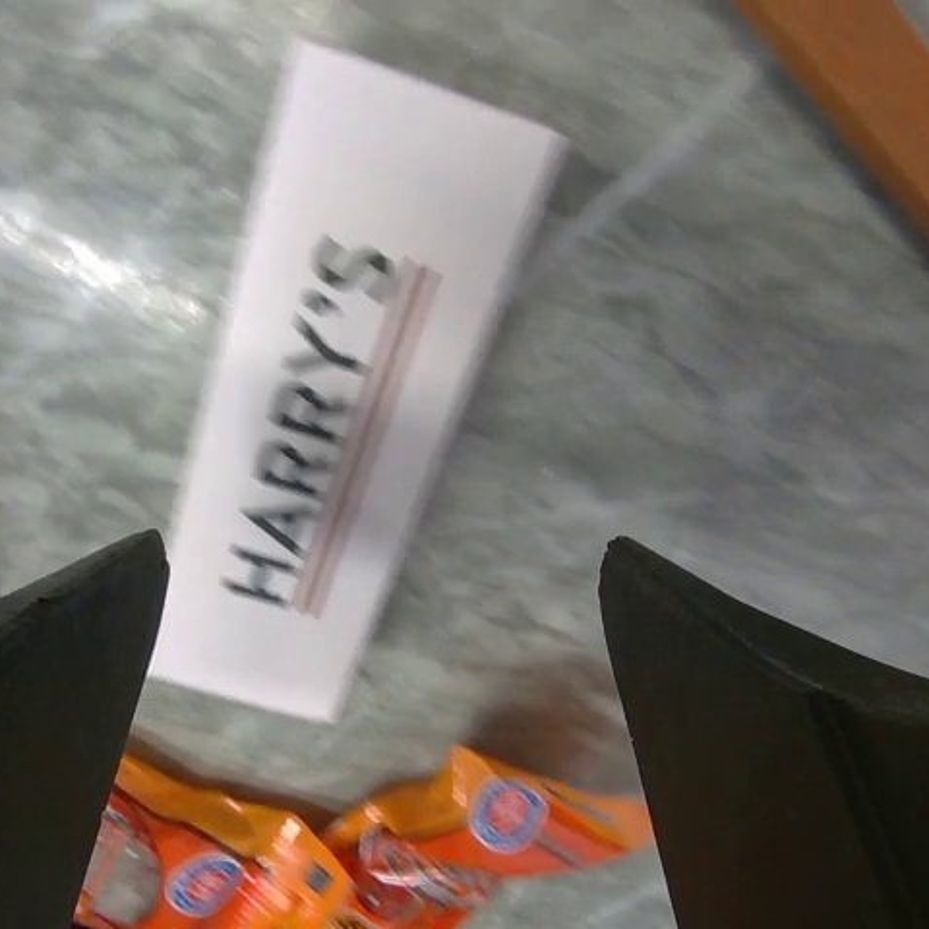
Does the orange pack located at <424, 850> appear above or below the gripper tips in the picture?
below
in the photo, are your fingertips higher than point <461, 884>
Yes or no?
yes
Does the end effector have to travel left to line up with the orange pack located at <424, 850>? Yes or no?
no
